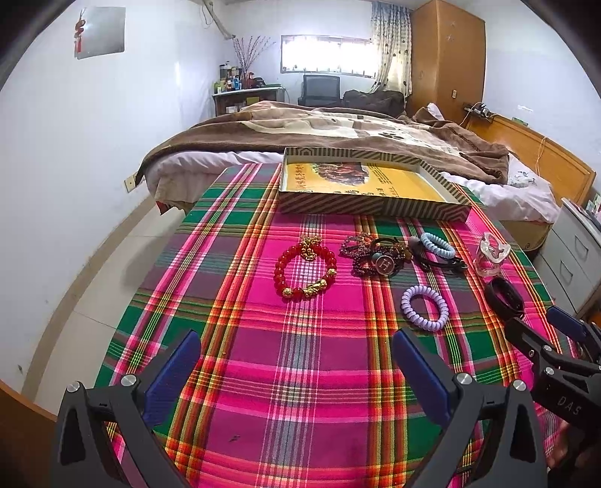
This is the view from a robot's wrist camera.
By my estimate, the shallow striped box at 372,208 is 12.3 inches from the camera.
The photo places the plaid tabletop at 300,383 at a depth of 6.1 inches.
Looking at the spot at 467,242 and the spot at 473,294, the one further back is the spot at 467,242.
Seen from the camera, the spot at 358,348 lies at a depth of 6.9 inches.
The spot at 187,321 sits 7.6 inches from the camera.
